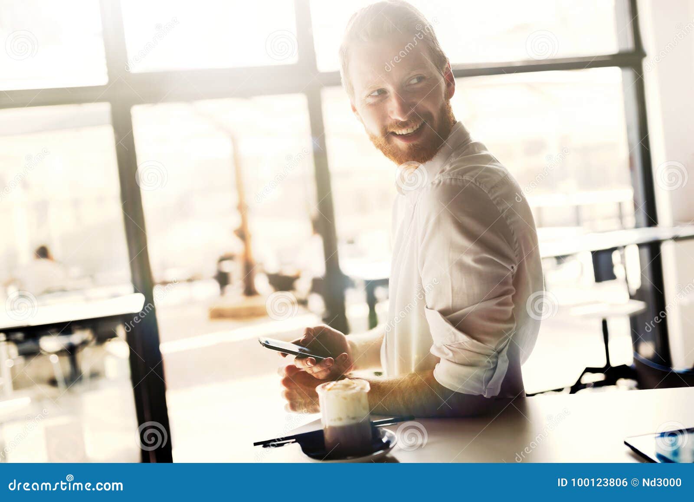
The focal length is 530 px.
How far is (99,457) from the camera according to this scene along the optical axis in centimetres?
275

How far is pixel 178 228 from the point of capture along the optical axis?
583cm

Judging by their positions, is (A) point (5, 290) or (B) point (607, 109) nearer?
(B) point (607, 109)

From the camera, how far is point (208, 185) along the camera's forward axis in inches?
208

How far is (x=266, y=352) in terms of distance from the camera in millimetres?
4305

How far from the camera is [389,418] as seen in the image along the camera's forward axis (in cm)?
103

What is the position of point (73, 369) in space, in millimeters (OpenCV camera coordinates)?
(-2014, 867, 3877)

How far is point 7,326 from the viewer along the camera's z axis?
2230mm

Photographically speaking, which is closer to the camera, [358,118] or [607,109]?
[358,118]

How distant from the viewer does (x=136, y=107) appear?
8.33 ft

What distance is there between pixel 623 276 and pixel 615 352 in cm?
63

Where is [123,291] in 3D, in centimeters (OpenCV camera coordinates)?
(-142, 26, 335)

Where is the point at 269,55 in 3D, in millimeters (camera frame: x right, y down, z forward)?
(-377, -946, 2551)

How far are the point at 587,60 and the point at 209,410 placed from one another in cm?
294

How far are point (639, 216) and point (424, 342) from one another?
7.31ft

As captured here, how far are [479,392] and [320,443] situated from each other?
1.68ft

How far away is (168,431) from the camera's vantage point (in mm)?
2570

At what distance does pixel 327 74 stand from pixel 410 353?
1.52m

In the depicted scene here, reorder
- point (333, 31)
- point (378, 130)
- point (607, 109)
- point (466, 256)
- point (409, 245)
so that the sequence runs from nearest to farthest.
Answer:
point (466, 256), point (409, 245), point (378, 130), point (333, 31), point (607, 109)

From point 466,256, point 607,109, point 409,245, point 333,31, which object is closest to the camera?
point 466,256

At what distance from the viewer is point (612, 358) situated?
347 cm

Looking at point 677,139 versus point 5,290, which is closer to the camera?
point 677,139

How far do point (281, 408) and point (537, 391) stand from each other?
153 centimetres
